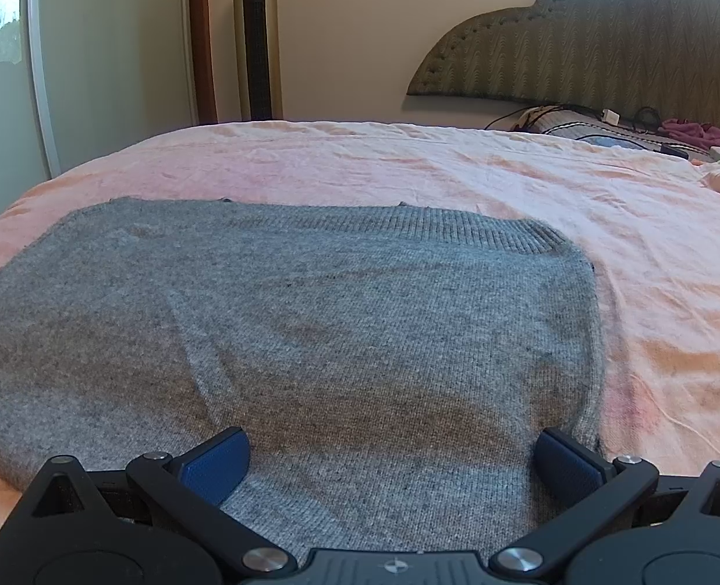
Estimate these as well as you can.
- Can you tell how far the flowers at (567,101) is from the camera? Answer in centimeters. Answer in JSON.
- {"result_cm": null}
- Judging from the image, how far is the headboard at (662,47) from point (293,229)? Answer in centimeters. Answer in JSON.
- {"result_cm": 141.6}
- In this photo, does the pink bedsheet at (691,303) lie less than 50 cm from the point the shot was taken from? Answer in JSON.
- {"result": true}
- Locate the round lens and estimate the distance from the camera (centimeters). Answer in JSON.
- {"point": null, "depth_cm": null}
